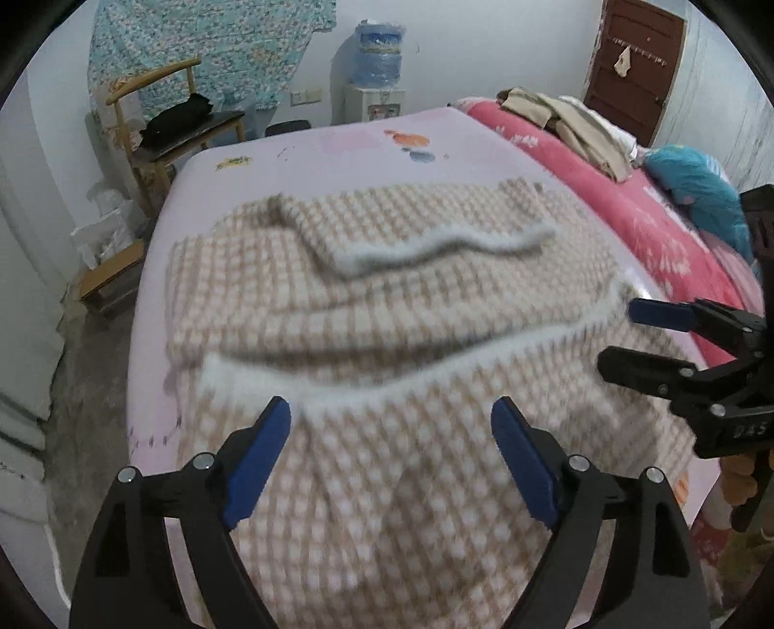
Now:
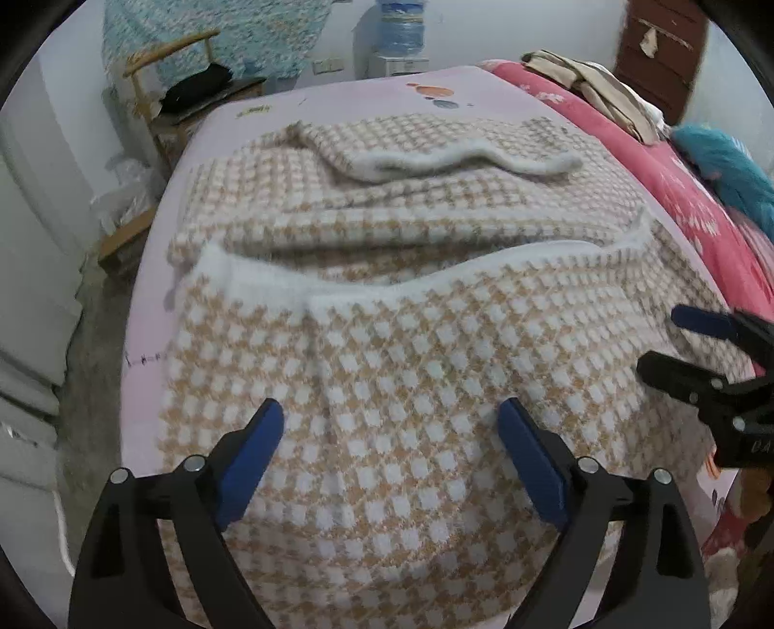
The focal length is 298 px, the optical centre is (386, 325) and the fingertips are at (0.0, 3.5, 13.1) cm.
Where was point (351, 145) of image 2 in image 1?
[332, 230]
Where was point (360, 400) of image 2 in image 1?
[354, 490]
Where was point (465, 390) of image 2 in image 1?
[440, 479]
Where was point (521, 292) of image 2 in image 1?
[489, 391]
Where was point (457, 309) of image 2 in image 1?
[432, 411]
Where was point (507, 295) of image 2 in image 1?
[477, 396]
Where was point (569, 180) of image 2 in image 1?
[542, 249]
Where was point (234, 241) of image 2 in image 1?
[230, 349]
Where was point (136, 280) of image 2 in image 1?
[131, 357]
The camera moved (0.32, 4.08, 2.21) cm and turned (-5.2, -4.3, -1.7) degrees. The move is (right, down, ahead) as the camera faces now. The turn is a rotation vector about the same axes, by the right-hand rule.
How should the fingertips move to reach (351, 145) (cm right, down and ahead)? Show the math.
Match in image 1: (332, 230)
Lens distortion: too large to triangulate
Estimated depth ≈ 20.1 cm
Right of the camera ≈ -2.7 cm
Down from the camera ≈ -14.0 cm
From the fingertips = (right, down, depth) − fingertips = (-2.7, -14.0, 20.1) − (0.0, 3.5, 13.1) = (-2.7, -17.5, 7.0) cm
Between the fingers? no
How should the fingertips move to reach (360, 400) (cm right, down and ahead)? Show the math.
Match in image 1: (354, 490)
Lens distortion: too large to triangulate
Estimated depth ≈ 12.5 cm
Right of the camera ≈ -1.1 cm
Down from the camera ≈ 3.3 cm
From the fingertips = (right, down, depth) − fingertips = (-1.1, 3.3, 12.5) − (0.0, 3.5, 13.1) = (-1.1, -0.2, -0.6) cm
Between the fingers? yes
